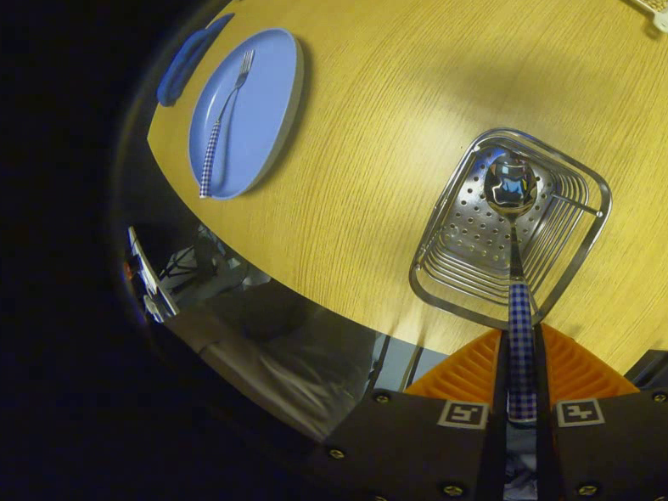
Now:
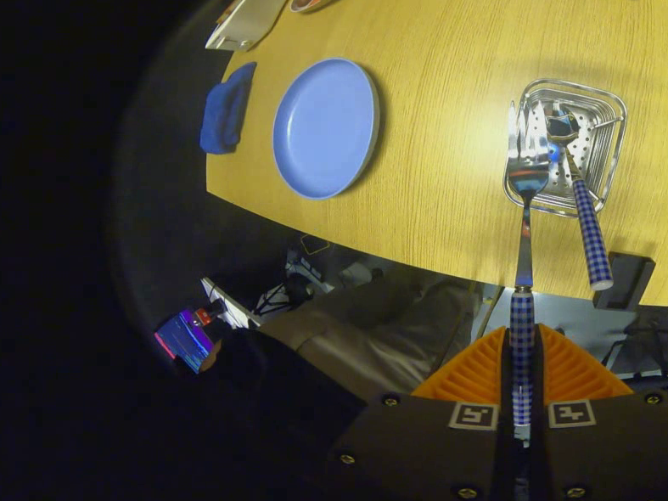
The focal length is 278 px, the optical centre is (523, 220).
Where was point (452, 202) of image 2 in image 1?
[353, 242]
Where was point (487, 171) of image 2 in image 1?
[403, 216]
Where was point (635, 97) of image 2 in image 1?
[610, 164]
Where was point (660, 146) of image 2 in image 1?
[618, 225]
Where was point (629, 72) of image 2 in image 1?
[614, 128]
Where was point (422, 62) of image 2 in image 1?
[371, 53]
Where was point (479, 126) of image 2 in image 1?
[407, 155]
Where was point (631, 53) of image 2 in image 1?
[625, 104]
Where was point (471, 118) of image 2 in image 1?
[400, 142]
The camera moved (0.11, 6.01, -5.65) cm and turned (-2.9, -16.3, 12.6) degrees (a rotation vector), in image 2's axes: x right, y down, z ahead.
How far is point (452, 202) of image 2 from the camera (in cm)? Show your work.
Match in image 1: (353, 242)
Lens distortion: too large to triangulate
Depth by eye ≈ 30.9 cm
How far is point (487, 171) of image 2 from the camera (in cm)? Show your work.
Match in image 1: (403, 216)
Lens distortion: too large to triangulate
Depth by eye ≈ 29.7 cm
